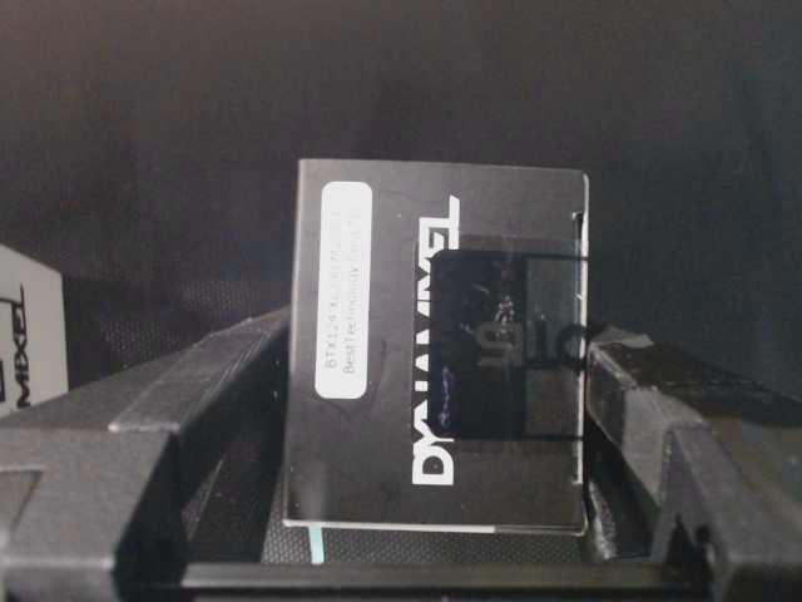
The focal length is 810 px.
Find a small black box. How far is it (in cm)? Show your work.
Position in the image: (441, 275)
Opposite edges: (433, 530), (444, 165)
Apparent span = sqrt((444 - 433)^2 + (530 - 165)^2) = 365 px
True span ≈ 6.0 cm
Depth = focal length * true span / apparent span = 810 * 6.0 / 365 = 13.3 cm
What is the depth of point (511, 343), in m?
0.133
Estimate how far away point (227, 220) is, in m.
0.185
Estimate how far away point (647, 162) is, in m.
0.190
